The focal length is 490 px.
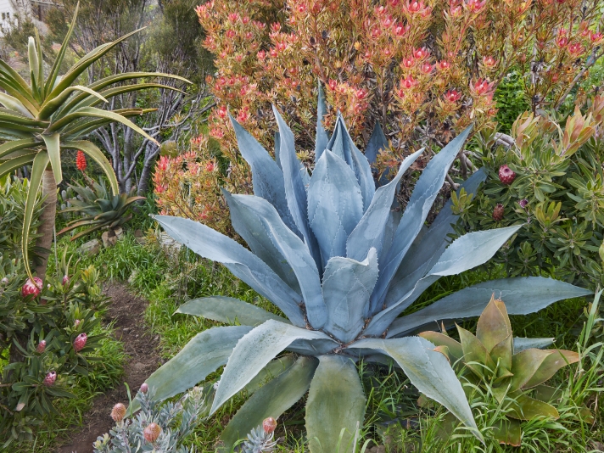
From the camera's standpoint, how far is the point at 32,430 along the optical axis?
1994mm

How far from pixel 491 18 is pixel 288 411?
6.47ft

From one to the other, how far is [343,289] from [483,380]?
0.58 metres

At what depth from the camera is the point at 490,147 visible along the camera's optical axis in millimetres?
2063

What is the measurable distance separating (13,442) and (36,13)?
255 inches

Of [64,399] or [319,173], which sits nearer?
[319,173]

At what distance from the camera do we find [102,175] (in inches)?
192

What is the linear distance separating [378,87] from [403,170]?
61 centimetres

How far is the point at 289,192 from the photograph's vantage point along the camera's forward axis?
1970 mm

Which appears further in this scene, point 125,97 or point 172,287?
point 125,97

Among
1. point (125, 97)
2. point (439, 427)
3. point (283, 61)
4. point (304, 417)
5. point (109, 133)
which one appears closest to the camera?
point (439, 427)

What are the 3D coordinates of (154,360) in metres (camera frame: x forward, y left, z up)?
(2.65, 0.80, -0.73)

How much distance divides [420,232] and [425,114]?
563mm

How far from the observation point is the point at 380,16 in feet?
6.65

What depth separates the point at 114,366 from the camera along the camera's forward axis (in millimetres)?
2465

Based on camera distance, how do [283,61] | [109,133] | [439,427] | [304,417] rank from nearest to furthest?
1. [439,427]
2. [304,417]
3. [283,61]
4. [109,133]

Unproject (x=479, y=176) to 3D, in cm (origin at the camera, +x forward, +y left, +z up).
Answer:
(206, -76, 22)

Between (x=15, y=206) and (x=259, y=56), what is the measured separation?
1.38 metres

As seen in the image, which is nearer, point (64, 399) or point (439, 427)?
point (439, 427)

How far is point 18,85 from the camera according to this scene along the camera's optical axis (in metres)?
2.09

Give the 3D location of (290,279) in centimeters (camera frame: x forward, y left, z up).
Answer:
(223, 5, -24)

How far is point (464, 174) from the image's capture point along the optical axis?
7.56 ft

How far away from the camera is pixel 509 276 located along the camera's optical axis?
203 centimetres
